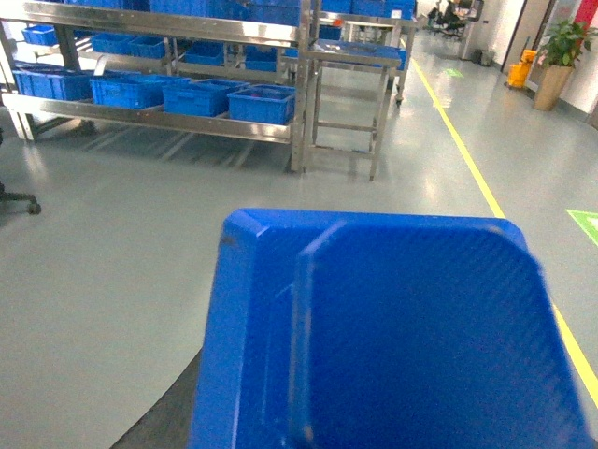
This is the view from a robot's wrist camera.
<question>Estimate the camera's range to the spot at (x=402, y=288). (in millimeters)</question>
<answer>65</answer>
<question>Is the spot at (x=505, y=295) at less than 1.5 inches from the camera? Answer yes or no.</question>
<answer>no</answer>
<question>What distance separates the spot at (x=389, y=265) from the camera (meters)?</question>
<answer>0.065</answer>
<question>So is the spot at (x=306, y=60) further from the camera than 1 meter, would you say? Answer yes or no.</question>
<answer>yes</answer>
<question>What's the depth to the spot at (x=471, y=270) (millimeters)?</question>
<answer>65</answer>
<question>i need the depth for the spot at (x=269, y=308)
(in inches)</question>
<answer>2.7</answer>
